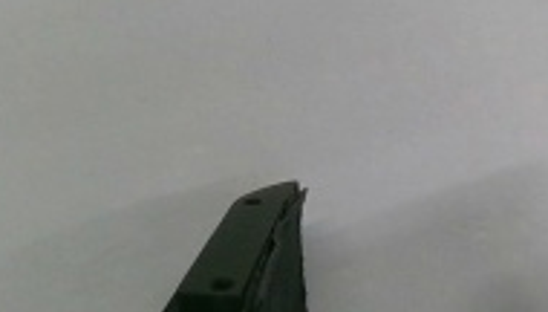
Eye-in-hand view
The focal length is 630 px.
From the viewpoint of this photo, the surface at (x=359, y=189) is 118 millimeters away.
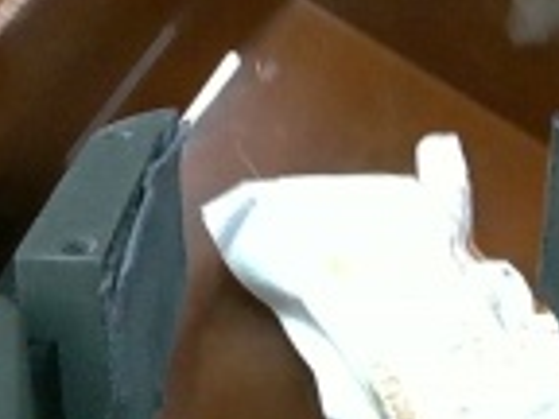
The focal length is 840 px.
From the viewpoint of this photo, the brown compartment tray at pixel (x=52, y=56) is 106 millimeters away.
